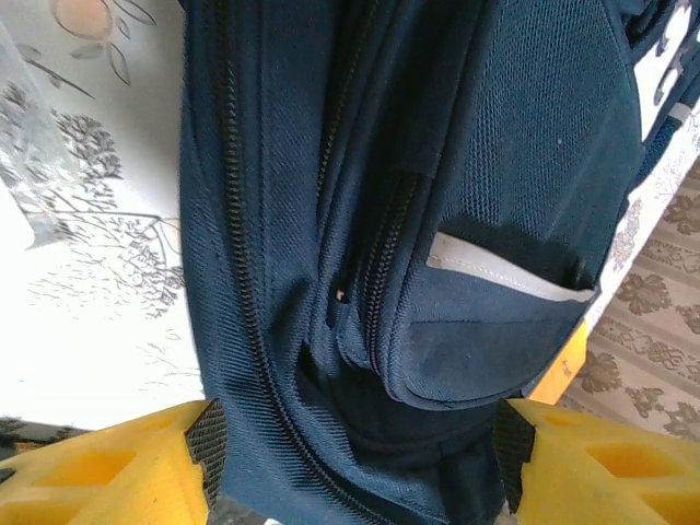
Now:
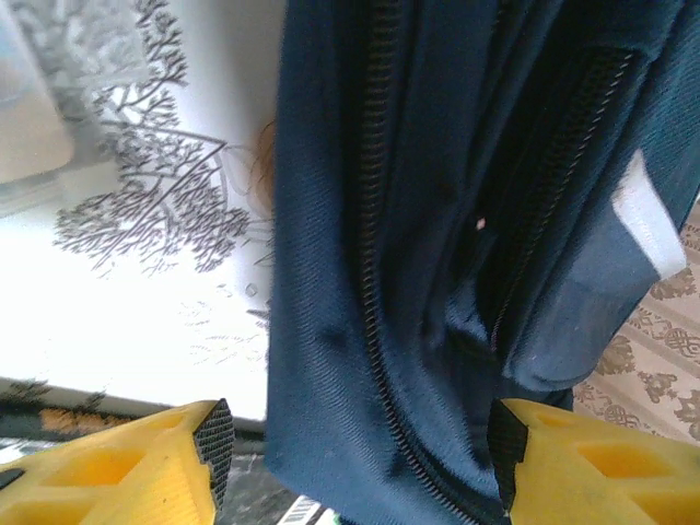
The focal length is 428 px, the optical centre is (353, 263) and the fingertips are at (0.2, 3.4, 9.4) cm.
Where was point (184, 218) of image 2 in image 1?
[131, 277]
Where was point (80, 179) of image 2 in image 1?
[40, 255]
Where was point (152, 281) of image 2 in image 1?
[108, 327]
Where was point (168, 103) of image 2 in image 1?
[109, 193]
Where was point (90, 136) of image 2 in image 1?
[46, 223]
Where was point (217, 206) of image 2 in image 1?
[158, 266]
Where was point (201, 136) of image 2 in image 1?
[139, 214]
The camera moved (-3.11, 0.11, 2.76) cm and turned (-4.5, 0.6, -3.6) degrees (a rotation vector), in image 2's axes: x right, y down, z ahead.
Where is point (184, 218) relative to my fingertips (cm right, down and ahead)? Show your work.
In image 1: (131, 277)
Lens distortion: small
With the camera's turn undone = (131, 277) rotated by (4.5, -0.6, 3.6) degrees = (125, 229)
Shift in x = 125 − 184 = -59 px
Pixels from centre = 125 − 353 = -228 px
Depth = (focal length × move right − pixels from centre × move ahead) / shift = (428 × (-3.11) − (-228) × 2.76) / (-59) = (-1331.08 − (-629.28)) / (-59) = -701.8 / (-59) = 11.9 cm
Right of the camera = (x − centre x) × depth / focal length = (184 − 353) × 11.9 / 428 = -4.7 cm
Down from the camera = (y − centre y) × depth / focal length = (218 − 263) × 11.9 / 428 = -1.3 cm
Offset = (right, down, depth) − fingertips = (-4.7, -1.3, 11.9) − (0.2, 3.4, 9.4) = (-4.9, -4.7, 2.5) cm
Between the fingers? no
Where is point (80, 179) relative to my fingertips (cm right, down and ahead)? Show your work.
In image 1: (40, 255)
Lens distortion: small
With the camera's turn undone = (40, 255) rotated by (4.5, -0.6, 3.6) degrees = (33, 201)
Shift in x = 33 − 80 = -47 px
Pixels from centre = 33 − 353 = -320 px
Depth = (focal length × move right − pixels from centre × move ahead) / shift = (428 × (-3.11) − (-320) × 2.76) / (-47) = (-1331.08 − (-883.2)) / (-47) = -447.88 / (-47) = 9.5 cm
Right of the camera = (x − centre x) × depth / focal length = (80 − 353) × 9.5 / 428 = -6.1 cm
Down from the camera = (y − centre y) × depth / focal length = (179 − 263) × 9.5 / 428 = -1.9 cm
Offset = (right, down, depth) − fingertips = (-6.1, -1.9, 9.5) − (0.2, 3.4, 9.4) = (-6.3, -5.3, 0.1) cm
Between the fingers? no
